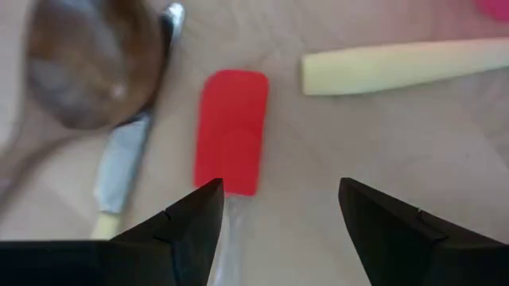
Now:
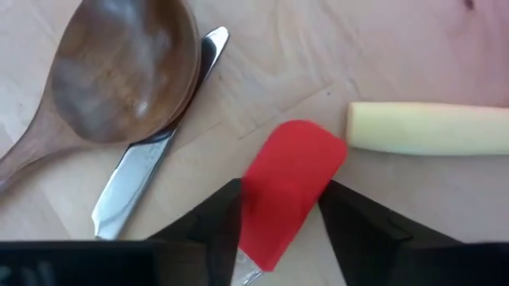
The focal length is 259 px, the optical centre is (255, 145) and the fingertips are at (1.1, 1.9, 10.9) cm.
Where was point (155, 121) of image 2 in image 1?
[134, 102]
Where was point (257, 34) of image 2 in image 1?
[212, 8]
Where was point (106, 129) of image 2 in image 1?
[90, 116]
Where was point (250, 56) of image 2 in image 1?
[208, 29]
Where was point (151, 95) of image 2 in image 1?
[124, 79]
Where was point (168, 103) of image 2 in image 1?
[142, 84]
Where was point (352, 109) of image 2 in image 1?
[303, 62]
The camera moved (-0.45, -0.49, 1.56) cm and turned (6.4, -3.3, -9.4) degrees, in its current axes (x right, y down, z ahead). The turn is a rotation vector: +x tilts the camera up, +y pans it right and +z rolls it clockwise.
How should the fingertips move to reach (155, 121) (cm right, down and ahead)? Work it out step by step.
In image 1: (134, 102)
Lens distortion: small
Without the rotation = (134, 102) rotated by (-6.4, 3.3, 9.4) degrees = (159, 115)
Parallax in y = 115 − 121 = -6 px, too small to triangulate
Depth ≈ 9.7 cm
Right of the camera = (x − centre x) × depth / focal length = (155 − 255) × 9.7 / 259 = -3.7 cm
Down from the camera = (y − centre y) × depth / focal length = (121 − 145) × 9.7 / 259 = -0.9 cm
From the fingertips = (right, down, depth) − fingertips = (-3.7, -0.9, 9.7) − (1.1, 1.9, 10.9) = (-4.8, -2.8, -1.2) cm
Would closing now pinch that exact spot? no
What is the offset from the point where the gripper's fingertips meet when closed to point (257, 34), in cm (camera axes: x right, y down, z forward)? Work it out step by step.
In image 1: (212, 8)
Lens distortion: small
Without the rotation = (212, 8) rotated by (-6.4, 3.3, 9.4) degrees = (248, 40)
Parallax in x = 248 − 257 = -9 px, too small to triangulate
Depth ≈ 10.0 cm
Right of the camera = (x − centre x) × depth / focal length = (257 − 255) × 10.0 / 259 = 0.1 cm
Down from the camera = (y − centre y) × depth / focal length = (34 − 145) × 10.0 / 259 = -4.3 cm
From the fingertips = (right, down, depth) − fingertips = (0.1, -4.3, 10.0) − (1.1, 1.9, 10.9) = (-1.0, -6.2, -0.9) cm
Would closing now pinch that exact spot? no
